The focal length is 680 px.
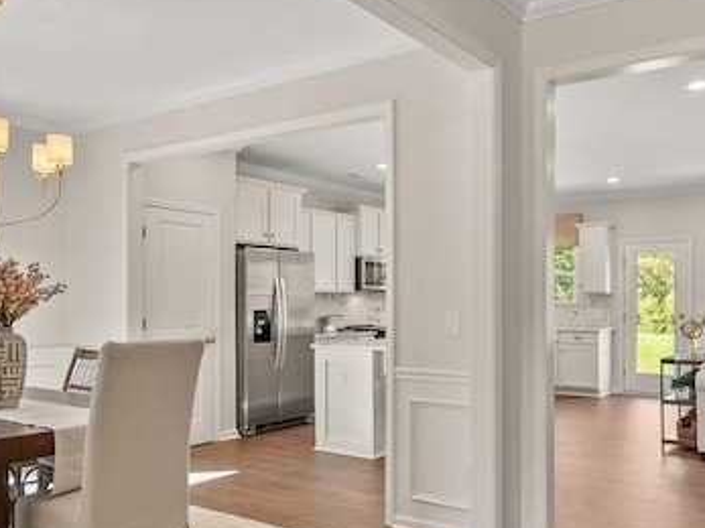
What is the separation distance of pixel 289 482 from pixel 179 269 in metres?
2.19

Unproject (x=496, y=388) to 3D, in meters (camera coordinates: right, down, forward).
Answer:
(0.67, 0.58, 3.05)

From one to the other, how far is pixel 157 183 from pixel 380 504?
3.24 metres

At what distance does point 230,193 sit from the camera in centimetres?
642

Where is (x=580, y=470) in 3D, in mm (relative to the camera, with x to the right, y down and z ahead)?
(1700, 1540, 4854)

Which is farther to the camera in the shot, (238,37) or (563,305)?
(563,305)

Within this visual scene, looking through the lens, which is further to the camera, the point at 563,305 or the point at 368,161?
the point at 563,305

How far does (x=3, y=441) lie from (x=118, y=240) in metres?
3.17

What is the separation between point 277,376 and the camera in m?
6.61

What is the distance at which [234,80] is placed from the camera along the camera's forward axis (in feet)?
15.1

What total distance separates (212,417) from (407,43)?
12.3ft

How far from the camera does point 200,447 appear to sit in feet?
19.2

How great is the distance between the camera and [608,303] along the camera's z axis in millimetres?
9177

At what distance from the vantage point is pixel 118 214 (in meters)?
5.52

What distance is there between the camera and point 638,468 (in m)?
4.88

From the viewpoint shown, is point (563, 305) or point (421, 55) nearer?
point (421, 55)

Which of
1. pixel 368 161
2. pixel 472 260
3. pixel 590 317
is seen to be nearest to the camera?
pixel 472 260

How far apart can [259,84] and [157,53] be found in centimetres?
62

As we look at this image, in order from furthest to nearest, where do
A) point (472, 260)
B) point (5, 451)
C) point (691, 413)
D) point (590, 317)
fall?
point (590, 317)
point (691, 413)
point (472, 260)
point (5, 451)

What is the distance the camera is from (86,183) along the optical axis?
5808mm

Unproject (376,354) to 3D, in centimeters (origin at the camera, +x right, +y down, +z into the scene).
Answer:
(20, 74, 545)

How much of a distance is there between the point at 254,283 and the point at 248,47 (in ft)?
9.33

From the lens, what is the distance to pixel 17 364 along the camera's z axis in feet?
10.5
